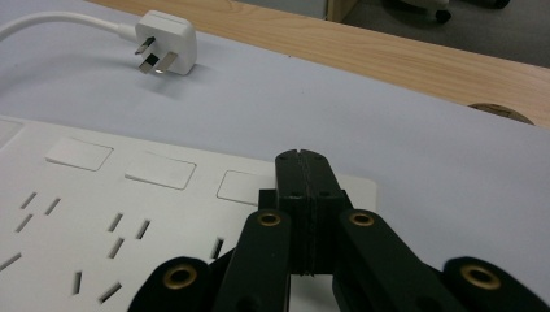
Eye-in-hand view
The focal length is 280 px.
how about the spot at pixel <116, 206>, is it farther than 50 millimeters from the camera

yes

What depth does the camera see the spot at pixel <199, 254> at?

101 millimeters

What's the z-distance of the spot at pixel <51, 155> from the camera?

132 millimeters

what's the real distance the spot at pixel <462, 137> to the spot at pixel <43, 124>

228 millimeters

